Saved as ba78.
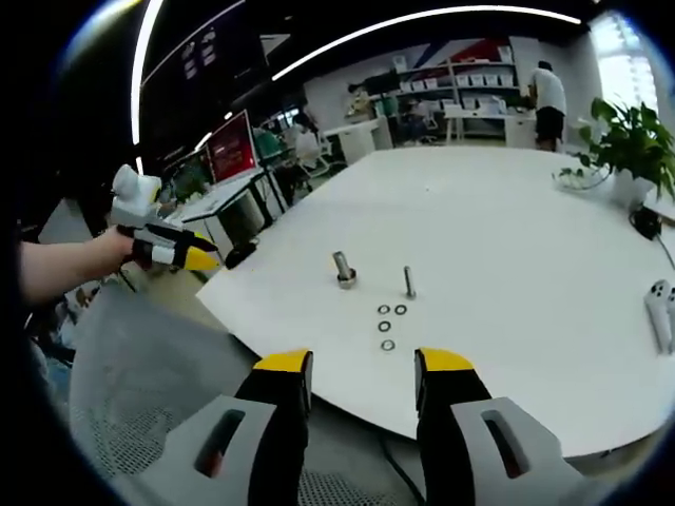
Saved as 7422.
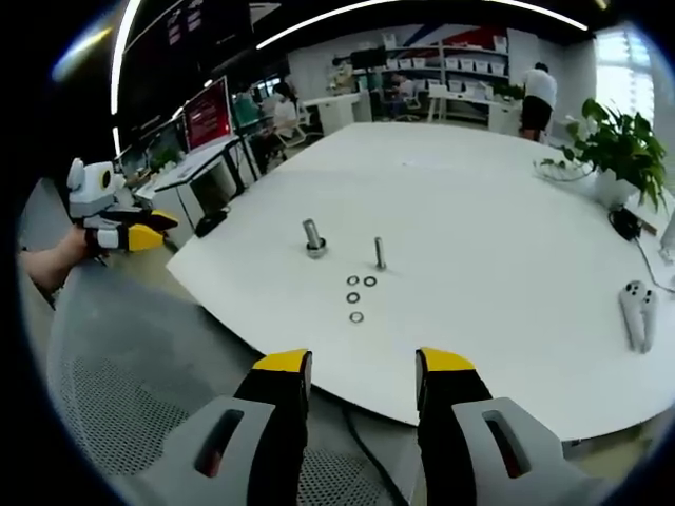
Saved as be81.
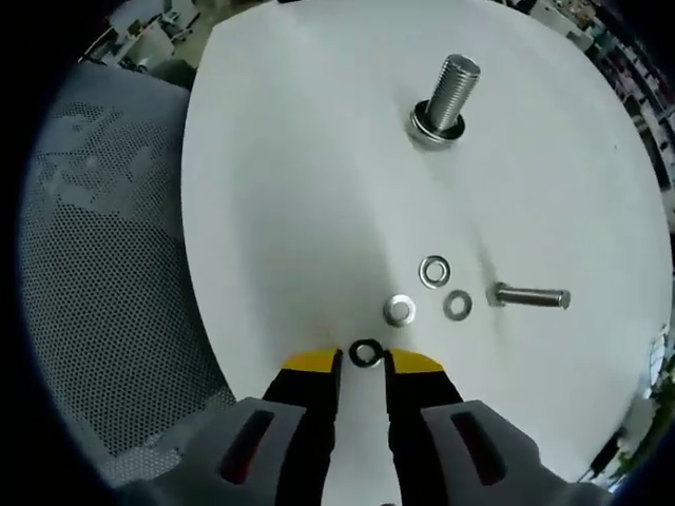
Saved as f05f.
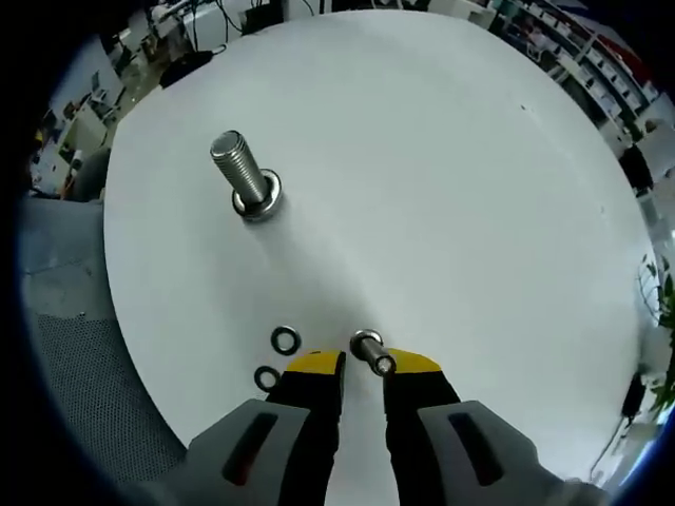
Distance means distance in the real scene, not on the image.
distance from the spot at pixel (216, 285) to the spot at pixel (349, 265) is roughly 0.096 m
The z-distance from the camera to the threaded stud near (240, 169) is 0.096 m.
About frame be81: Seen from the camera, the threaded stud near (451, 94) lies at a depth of 0.086 m.
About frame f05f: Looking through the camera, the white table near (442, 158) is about 0.175 m away.
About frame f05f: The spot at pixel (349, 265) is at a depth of 0.146 m.
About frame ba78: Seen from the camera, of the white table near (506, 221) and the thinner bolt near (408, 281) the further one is the white table.
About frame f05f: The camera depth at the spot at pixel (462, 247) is 0.155 m.
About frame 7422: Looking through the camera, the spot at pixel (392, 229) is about 0.399 m away.
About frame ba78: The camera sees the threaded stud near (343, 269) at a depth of 0.372 m.
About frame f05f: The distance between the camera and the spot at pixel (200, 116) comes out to 0.177 m.
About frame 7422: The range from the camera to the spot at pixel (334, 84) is 3.706 m.
